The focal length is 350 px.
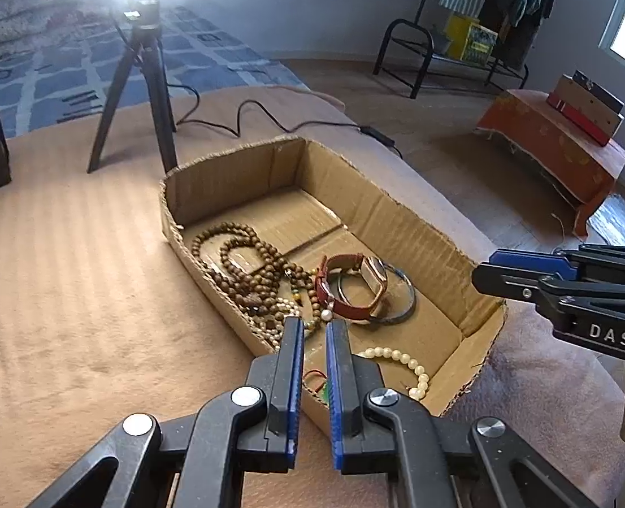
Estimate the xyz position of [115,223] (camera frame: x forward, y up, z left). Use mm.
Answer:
(296, 28, 190)

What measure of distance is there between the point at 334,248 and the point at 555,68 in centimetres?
306.5

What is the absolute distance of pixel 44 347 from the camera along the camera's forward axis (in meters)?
0.199

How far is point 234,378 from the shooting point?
9.00 inches

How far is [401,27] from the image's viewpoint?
168.5cm

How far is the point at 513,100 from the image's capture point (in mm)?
1285

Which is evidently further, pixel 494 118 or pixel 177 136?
pixel 494 118

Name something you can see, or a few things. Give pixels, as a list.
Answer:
- small pearl-like drop (325, 316)

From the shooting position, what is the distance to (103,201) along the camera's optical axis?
31.1cm

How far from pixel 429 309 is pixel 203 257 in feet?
0.661

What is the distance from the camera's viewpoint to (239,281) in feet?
0.889

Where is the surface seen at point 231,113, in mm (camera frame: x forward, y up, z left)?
(476, 207, 120)

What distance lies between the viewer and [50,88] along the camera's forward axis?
1.572 ft

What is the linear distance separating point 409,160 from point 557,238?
65.6 centimetres

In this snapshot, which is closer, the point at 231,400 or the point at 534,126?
the point at 231,400

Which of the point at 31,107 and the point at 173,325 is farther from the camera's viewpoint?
the point at 31,107

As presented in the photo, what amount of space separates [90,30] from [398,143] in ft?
3.754

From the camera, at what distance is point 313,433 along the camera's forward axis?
0.214 meters
